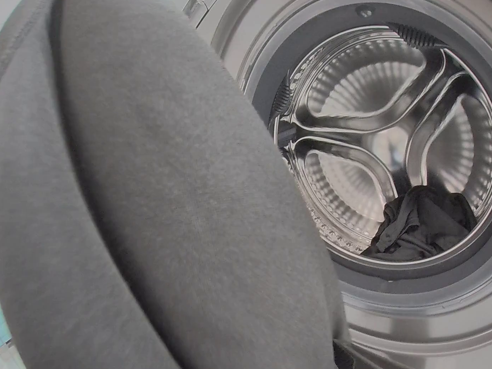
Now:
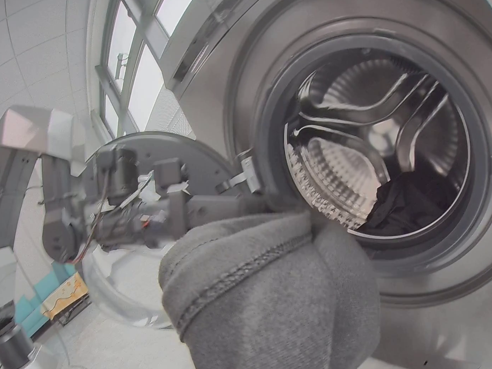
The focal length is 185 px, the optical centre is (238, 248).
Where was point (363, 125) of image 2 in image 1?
[367, 133]
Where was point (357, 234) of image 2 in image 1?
[361, 259]
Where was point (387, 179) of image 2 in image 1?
[395, 196]
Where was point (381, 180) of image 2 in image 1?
[388, 198]
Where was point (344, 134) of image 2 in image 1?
[345, 144]
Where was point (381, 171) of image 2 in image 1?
[388, 187]
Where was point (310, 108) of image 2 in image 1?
[308, 117]
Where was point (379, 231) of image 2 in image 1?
[389, 255]
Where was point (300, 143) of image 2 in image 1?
[296, 156]
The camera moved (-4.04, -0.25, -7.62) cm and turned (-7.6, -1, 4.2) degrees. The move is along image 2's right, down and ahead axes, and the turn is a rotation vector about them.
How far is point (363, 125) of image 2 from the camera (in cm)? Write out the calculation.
Same point in image 1: (367, 133)
Lens distortion: too large to triangulate
Estimated depth ≈ 33.7 cm
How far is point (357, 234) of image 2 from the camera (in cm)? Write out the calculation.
Same point in image 1: (361, 259)
Lens distortion: too large to triangulate
Estimated depth ≈ 31.9 cm
